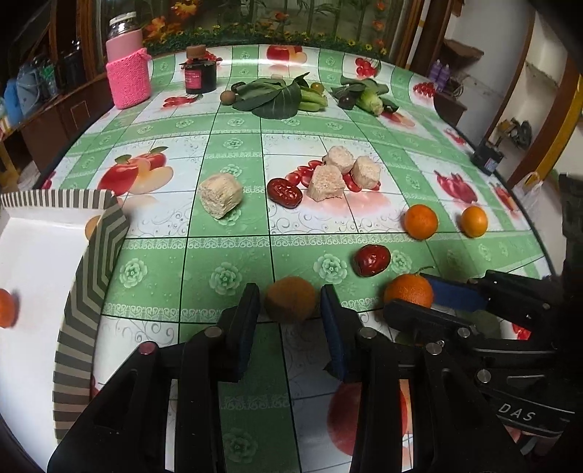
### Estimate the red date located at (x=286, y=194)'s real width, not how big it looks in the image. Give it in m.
0.018 metres.

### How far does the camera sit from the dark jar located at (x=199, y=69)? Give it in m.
0.270 metres.

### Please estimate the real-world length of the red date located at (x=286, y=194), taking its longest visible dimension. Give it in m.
0.029 metres.

